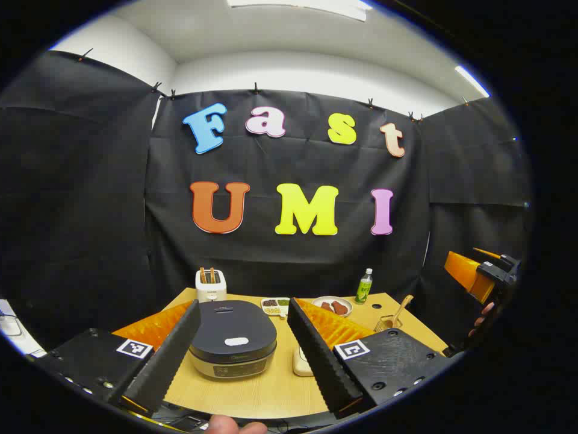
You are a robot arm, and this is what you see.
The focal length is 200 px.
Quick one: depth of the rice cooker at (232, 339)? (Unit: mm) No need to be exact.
287 mm
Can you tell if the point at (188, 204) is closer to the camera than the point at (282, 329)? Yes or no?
no
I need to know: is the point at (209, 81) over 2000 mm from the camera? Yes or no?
no
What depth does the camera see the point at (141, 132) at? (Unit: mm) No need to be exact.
708 mm
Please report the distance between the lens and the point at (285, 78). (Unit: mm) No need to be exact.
979 mm
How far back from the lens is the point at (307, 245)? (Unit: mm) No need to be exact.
984 mm
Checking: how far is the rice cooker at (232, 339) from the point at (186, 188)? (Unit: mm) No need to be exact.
852 mm
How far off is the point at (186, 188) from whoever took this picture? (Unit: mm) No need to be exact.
882 mm
